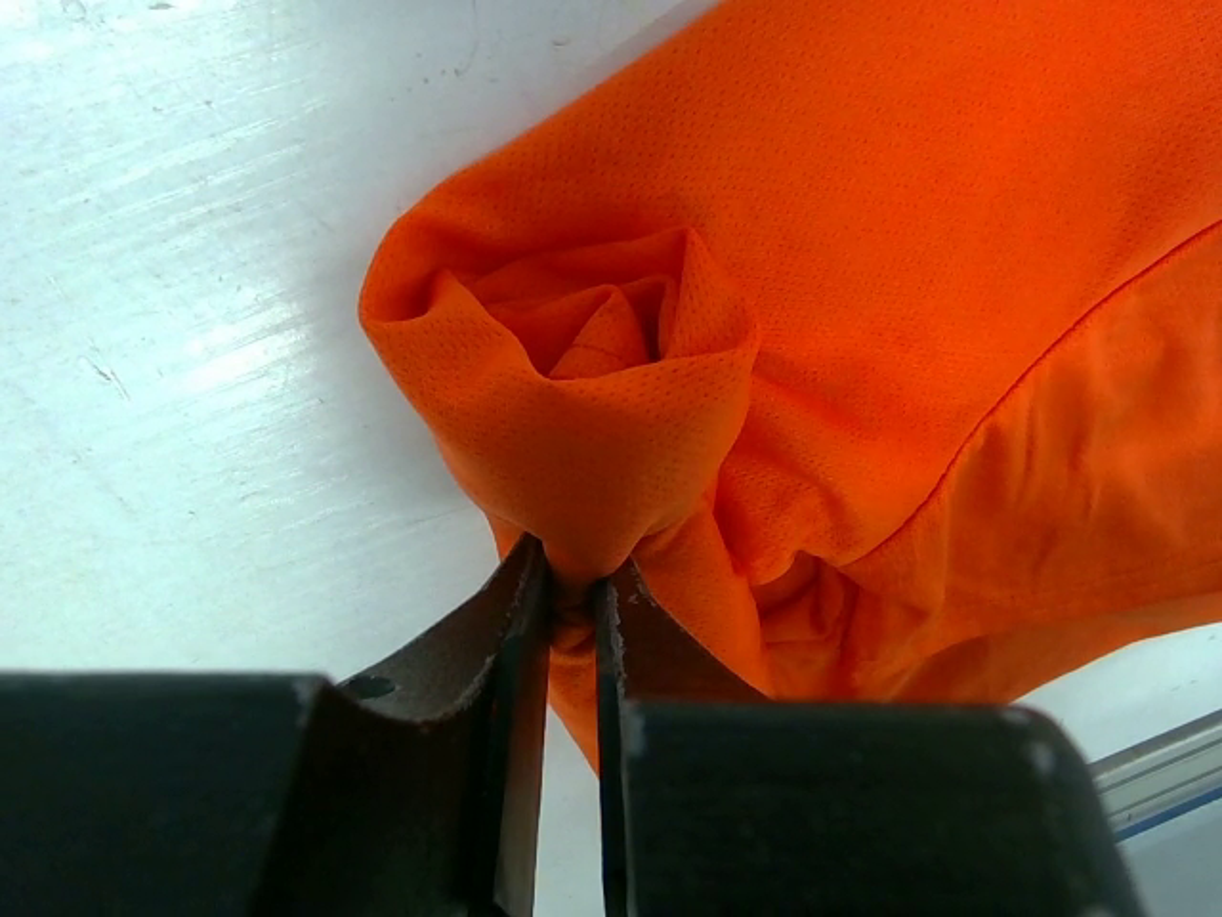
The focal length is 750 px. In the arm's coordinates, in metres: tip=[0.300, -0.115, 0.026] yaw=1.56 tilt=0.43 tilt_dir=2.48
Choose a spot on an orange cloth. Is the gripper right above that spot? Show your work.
Orange cloth: at (829, 323)
Going straight down, the gripper lands at: (562, 507)
Offset right in the picture: about 0.055 m
Offset up in the picture: about 0.039 m
Picture right, in the arm's axes = (cos(yaw), sin(yaw)) = (cos(1.56), sin(1.56)) = (0.011, 1.000)
Picture up, in the arm's axes = (-sin(yaw), cos(yaw)) = (-1.000, 0.011)
Move = offset right * picture right + offset up * picture up = 0.055 * (0.011, 1.000) + 0.039 * (-1.000, 0.011) = (-0.038, 0.055) m
Target = tip + move = (0.300, -0.115) + (-0.038, 0.055) = (0.262, -0.060) m
Distance to move = sqrt((-0.038)^2 + 0.055^2) = 0.067 m
Lined up (within 0.02 m)? 0.067 >= 0.02, so no
